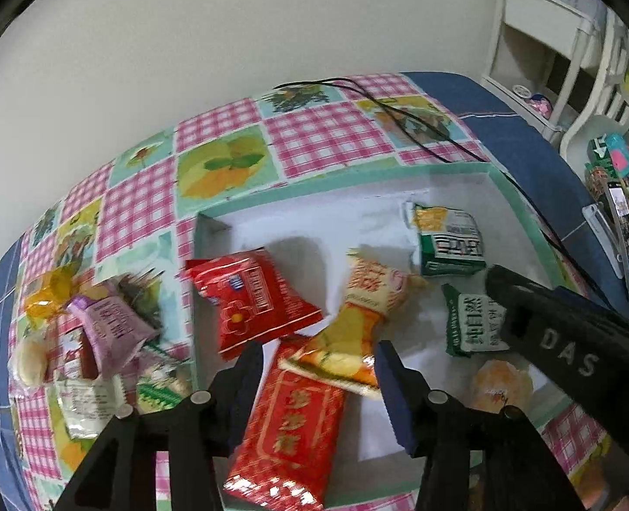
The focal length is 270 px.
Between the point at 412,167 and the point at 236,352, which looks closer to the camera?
the point at 236,352

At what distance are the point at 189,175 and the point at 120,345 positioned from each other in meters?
0.20

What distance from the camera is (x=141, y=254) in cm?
23.6

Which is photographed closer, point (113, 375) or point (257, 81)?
point (113, 375)

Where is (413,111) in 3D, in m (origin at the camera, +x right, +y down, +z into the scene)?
(0.132, -0.197, 0.308)

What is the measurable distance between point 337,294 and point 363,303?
4.1cm

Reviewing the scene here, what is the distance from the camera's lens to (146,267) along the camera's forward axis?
0.750 feet

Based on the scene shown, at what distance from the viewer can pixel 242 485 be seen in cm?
11.1

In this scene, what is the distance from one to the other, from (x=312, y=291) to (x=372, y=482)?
0.484 ft

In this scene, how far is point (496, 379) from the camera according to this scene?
0.418 ft

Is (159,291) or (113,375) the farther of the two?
(159,291)

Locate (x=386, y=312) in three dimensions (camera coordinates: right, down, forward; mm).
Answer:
(43, 33, 151)

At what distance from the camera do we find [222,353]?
5.57 inches

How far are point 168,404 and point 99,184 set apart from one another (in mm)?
353

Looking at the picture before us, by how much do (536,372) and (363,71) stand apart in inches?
19.08

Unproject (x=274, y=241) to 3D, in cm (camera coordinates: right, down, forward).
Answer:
(-3.3, -1.2, 22.4)

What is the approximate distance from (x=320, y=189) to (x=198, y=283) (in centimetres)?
12.5

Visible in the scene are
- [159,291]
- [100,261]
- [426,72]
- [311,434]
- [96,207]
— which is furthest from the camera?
[426,72]

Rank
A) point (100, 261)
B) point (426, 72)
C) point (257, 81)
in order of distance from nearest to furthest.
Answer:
point (100, 261) → point (257, 81) → point (426, 72)

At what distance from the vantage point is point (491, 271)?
12.6 cm

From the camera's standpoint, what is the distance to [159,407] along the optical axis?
0.476 ft

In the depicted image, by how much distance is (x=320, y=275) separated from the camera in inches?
8.03

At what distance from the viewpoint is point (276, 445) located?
0.13 metres
